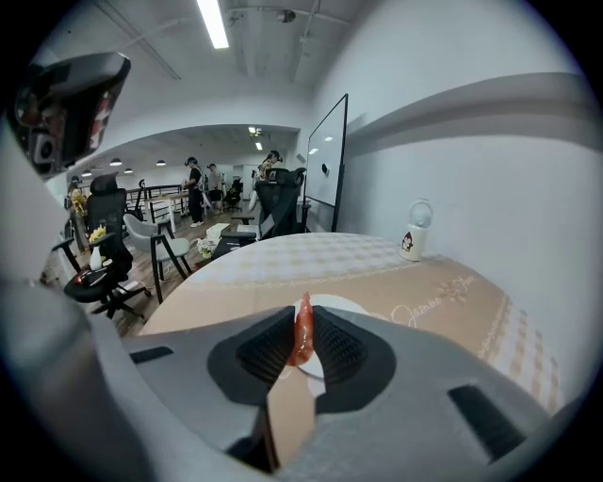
the spot at (287, 113) observed depth: 2.41m
distance from the spot at (287, 113) to the spot at (410, 179): 2.97m
range the spot at (217, 272) to the spot at (212, 249): 1.85m
the spot at (345, 188) depth estimate: 1.60m
the spot at (224, 167) z-depth: 4.54m
the spot at (212, 249) distance from viewpoint: 1.82m
the spot at (331, 280) depth value: 0.34m
viewer distance to the spot at (217, 272): 0.32m
